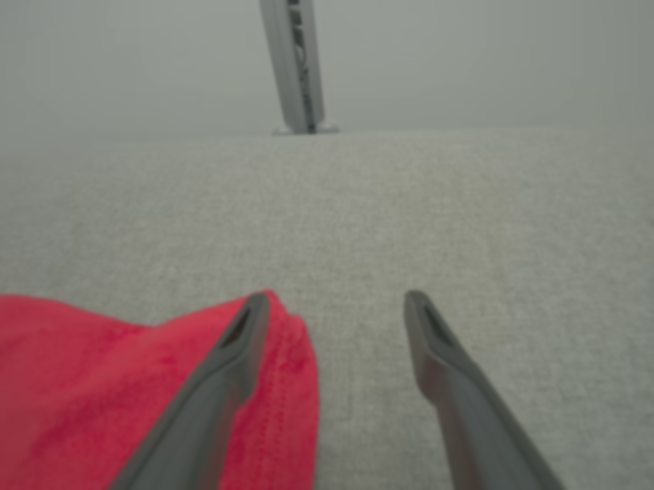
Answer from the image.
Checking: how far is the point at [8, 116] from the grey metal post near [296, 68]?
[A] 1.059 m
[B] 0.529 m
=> B
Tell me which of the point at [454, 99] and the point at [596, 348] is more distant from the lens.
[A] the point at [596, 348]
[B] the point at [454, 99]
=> B
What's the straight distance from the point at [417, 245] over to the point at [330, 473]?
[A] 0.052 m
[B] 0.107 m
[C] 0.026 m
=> B
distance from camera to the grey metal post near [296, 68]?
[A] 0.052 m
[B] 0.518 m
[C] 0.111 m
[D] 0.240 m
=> B
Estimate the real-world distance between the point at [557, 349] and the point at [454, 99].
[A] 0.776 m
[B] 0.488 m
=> B
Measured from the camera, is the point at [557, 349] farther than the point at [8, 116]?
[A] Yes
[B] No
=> B
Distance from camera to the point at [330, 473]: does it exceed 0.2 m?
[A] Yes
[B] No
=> B
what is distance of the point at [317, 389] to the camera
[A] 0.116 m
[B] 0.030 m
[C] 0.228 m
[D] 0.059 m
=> A
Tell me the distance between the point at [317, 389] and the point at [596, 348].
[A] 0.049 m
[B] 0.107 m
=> B
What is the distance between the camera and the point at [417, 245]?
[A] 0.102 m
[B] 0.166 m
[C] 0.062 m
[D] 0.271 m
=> B
